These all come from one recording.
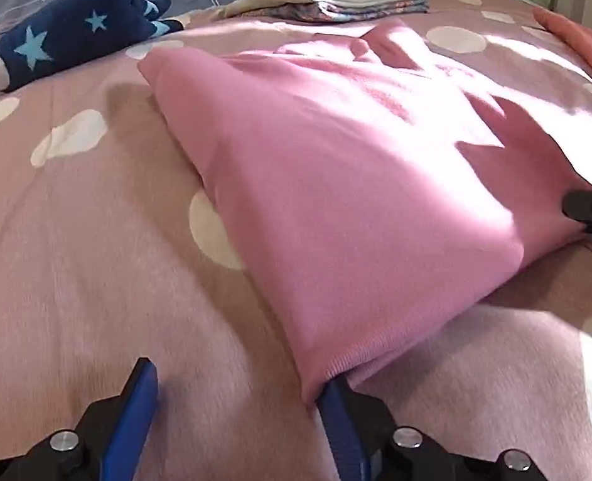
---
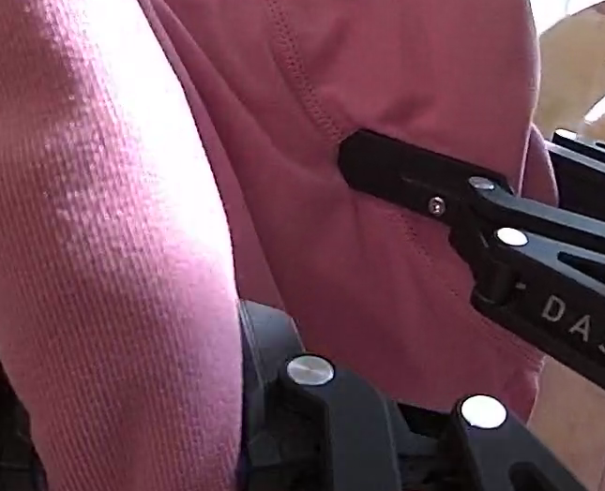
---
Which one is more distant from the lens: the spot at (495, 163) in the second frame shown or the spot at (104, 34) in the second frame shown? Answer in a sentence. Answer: I think the spot at (495, 163) in the second frame shown.
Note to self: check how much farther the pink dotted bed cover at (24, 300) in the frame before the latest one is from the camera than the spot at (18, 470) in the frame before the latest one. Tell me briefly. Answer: 8.5 cm farther.
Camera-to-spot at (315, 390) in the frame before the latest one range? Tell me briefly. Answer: Maybe 10.8 cm.
